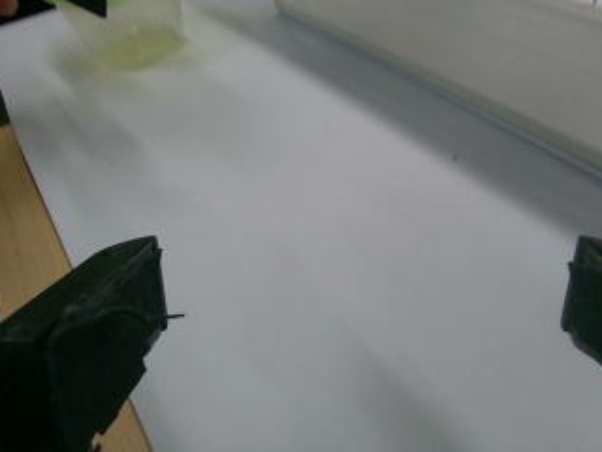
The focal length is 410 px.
What is the depth value of the tub at x=130, y=31?
Options: 17.1 cm | 31.6 cm
31.6 cm
Tell me if the surface at x=373, y=277 is farther away than the surface at x=514, y=364.
Options: No | Yes
Yes
What is the distance between the camera and the surface at x=226, y=25?
Options: 26.1 cm | 37.3 cm
37.3 cm
At what distance from the camera does the surface at x=170, y=74 appear?
Options: 12.5 cm | 32.9 cm | 7.7 cm | 20.3 cm
32.9 cm
